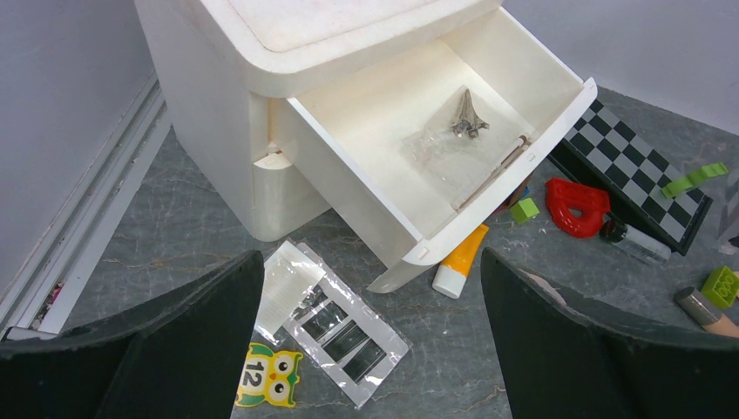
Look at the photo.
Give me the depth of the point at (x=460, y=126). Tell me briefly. Around 34.9 cm.
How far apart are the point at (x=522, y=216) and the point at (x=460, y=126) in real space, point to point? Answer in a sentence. My estimate is 22.4 cm.
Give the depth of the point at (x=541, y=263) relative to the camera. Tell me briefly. Roughly 50.8 cm from the viewpoint.
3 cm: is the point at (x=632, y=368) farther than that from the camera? Yes.
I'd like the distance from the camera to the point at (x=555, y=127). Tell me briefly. About 29.7 cm.
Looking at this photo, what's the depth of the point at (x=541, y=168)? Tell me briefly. Roughly 59.3 cm.
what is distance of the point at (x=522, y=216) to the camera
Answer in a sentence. I'd say 51.6 cm.
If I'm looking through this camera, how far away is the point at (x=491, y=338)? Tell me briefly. Approximately 44.0 cm.
